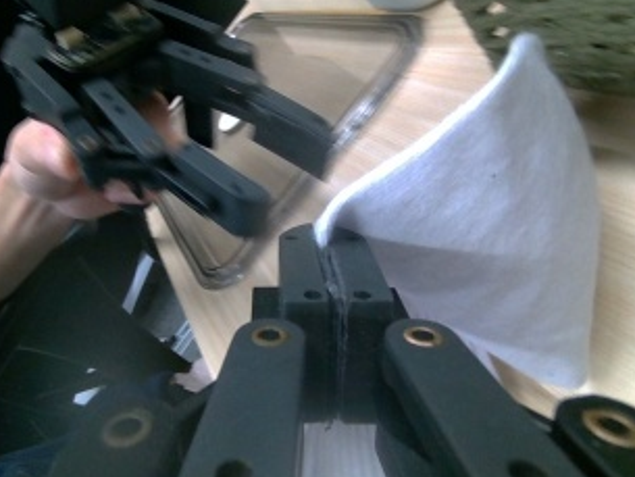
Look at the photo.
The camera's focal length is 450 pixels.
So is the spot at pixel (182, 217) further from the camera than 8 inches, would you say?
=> Yes
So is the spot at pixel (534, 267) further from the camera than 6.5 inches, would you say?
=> No
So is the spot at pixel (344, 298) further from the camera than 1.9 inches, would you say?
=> Yes
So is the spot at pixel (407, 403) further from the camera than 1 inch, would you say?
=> Yes
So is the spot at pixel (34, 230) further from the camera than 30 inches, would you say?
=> No
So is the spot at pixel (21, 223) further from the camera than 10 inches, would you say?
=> Yes
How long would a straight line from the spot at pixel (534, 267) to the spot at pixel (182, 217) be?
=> 11.0 inches
